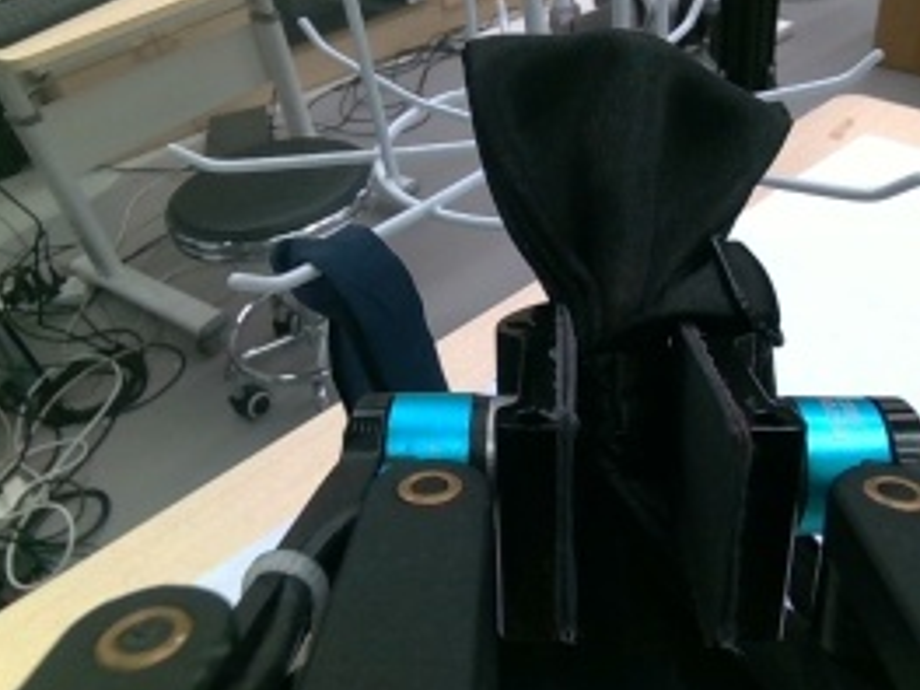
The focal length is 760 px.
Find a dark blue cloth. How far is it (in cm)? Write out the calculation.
Position in the image: (362, 295)
Endpoints: (331, 333), (415, 290)
Size in the image = √((415 - 331)² + (333 - 290)²) = 94 px
True size ≈ 2.3 cm
Distance = focal length × true size / size in the image = 760 × 2.3 / 94 = 18.6 cm
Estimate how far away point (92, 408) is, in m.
1.44
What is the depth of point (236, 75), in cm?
179.9
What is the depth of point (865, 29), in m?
2.50
